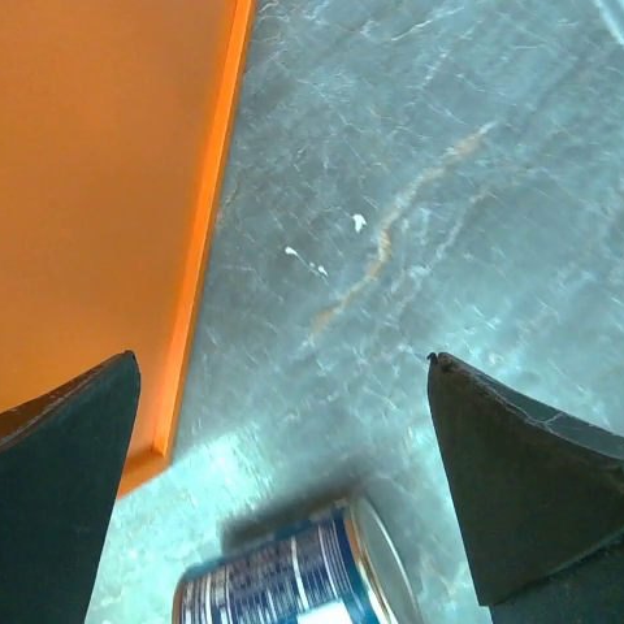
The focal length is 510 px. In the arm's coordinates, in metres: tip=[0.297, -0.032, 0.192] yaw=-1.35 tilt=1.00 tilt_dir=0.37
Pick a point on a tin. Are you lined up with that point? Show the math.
Tin: at (332, 568)
Going straight down, the gripper lands at: (343, 366)
Error right in the picture ≈ 0.001 m
Error up in the picture ≈ -0.098 m
Picture right, in the arm's axes = (cos(yaw), sin(yaw)) = (cos(-1.35), sin(-1.35)) = (0.219, -0.976)
Picture up, in the arm's axes = (-sin(yaw), cos(yaw)) = (0.976, 0.219)
Move = error right × picture right + error up × picture up = 0.001 × (0.219, -0.976) + (-0.098) × (0.976, 0.219) = (-0.095, -0.022) m
New position = tip + move = (0.297, -0.032) + (-0.095, -0.022) = (0.202, -0.054) m
Length of the move = √((-0.095)² + (-0.022)²) = 0.098 m
Lined up (within 0.02 m)? 0.098 ≥ 0.02, so no
